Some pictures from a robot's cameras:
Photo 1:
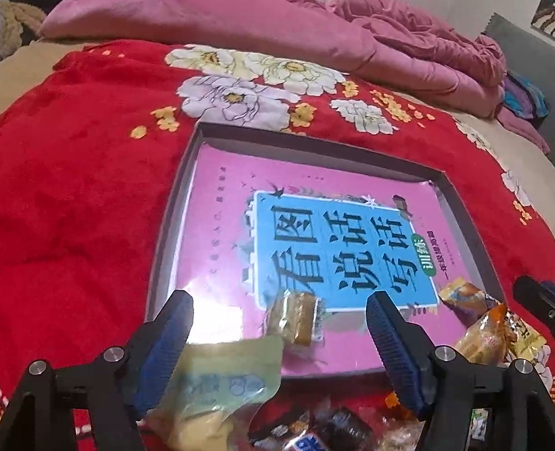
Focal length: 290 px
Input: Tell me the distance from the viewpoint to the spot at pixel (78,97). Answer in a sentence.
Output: The image puts the spot at pixel (78,97) at a depth of 11.2 in.
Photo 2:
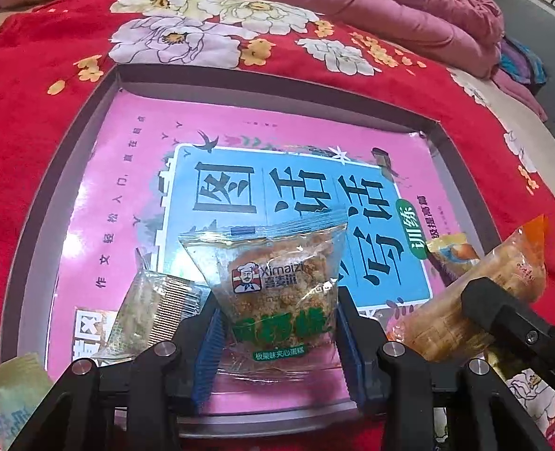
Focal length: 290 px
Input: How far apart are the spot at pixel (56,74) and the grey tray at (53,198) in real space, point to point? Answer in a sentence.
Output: From the spot at pixel (56,74) to the grey tray at (53,198) it is 6.6 in.
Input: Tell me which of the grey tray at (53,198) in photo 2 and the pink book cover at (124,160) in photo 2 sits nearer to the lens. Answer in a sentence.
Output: Of the grey tray at (53,198) in photo 2 and the pink book cover at (124,160) in photo 2, nearest the camera position is the grey tray.
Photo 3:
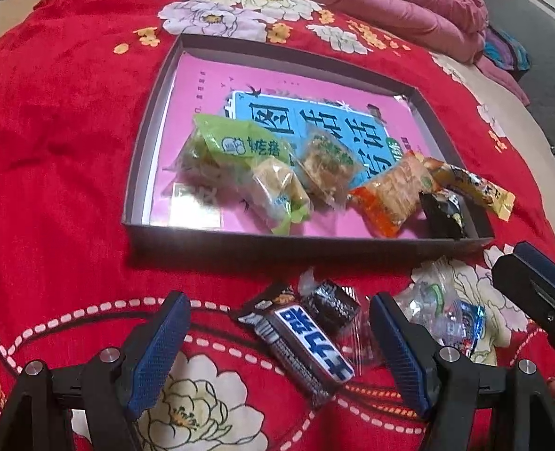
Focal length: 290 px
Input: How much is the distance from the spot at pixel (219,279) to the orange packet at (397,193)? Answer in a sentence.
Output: A straight line from the spot at pixel (219,279) to the orange packet at (397,193) would be 5.7 in long.
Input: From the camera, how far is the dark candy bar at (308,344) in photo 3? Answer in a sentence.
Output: The camera depth at the dark candy bar at (308,344) in photo 3 is 5.7 in.
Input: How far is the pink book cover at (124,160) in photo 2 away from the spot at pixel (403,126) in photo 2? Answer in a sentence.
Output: The distance from the pink book cover at (124,160) in photo 2 to the spot at pixel (403,126) in photo 2 is 9.6 in.
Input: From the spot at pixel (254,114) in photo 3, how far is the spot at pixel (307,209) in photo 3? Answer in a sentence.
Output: The spot at pixel (307,209) in photo 3 lies at a distance from the spot at pixel (254,114) in photo 3 of about 4.4 in.
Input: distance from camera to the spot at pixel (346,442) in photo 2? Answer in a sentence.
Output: The camera depth at the spot at pixel (346,442) in photo 2 is 4.5 in.
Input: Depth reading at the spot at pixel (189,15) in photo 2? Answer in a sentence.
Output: The spot at pixel (189,15) in photo 2 has a depth from the camera of 11.6 in.
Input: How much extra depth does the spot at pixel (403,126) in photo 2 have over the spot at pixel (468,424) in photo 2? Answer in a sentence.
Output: The range offset of the spot at pixel (403,126) in photo 2 beyond the spot at pixel (468,424) in photo 2 is 8.0 in.
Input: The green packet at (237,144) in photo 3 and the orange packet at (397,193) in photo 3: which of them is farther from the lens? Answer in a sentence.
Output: Depth comparison of the green packet at (237,144) in photo 3 and the orange packet at (397,193) in photo 3: the farther is the orange packet.
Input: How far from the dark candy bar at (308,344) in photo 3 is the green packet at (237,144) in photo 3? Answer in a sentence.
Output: The real-world distance between the green packet at (237,144) in photo 3 and the dark candy bar at (308,344) in photo 3 is approximately 4.9 in.
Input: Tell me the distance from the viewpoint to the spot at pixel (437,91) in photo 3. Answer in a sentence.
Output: As far as I can tell, the spot at pixel (437,91) in photo 3 is 15.2 in from the camera.
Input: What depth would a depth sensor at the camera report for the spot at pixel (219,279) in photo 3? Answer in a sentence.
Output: The range from the camera to the spot at pixel (219,279) in photo 3 is 6.5 in.
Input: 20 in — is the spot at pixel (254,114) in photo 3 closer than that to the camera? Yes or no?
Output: Yes.
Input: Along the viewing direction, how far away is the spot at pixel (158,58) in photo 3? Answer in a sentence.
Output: The distance from the camera to the spot at pixel (158,58) in photo 3 comes out to 9.8 in.
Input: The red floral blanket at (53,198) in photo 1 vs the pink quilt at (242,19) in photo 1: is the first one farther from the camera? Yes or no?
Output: No.
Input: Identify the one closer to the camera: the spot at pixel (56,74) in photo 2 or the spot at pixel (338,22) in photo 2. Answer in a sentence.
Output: Of the spot at pixel (56,74) in photo 2 and the spot at pixel (338,22) in photo 2, the lower depth value goes to the spot at pixel (56,74) in photo 2.
